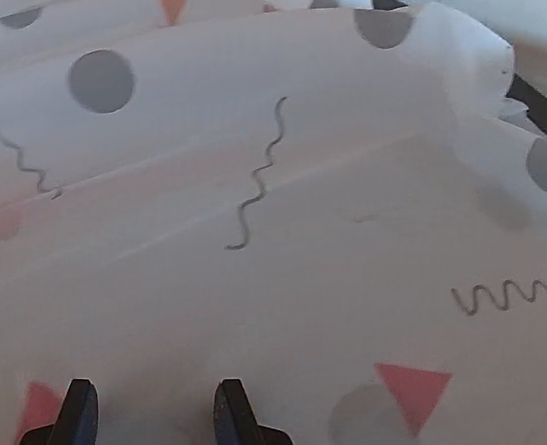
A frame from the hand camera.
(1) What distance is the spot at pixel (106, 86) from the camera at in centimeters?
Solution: 18.6
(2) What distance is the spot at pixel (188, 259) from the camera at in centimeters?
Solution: 15.4
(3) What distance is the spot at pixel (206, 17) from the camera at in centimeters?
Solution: 28.1
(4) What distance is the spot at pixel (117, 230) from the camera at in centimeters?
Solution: 16.0
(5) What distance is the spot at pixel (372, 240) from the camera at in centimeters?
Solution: 17.1
